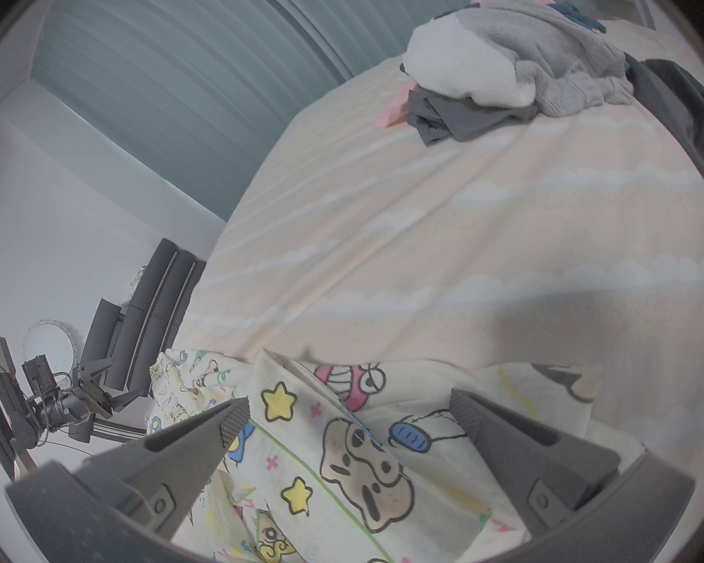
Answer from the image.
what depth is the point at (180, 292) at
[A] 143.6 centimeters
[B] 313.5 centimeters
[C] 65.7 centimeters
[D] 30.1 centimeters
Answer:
[A] 143.6 centimeters
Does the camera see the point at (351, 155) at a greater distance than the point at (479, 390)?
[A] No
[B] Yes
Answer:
[B] Yes
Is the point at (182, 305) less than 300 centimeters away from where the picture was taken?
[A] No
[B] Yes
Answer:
[B] Yes
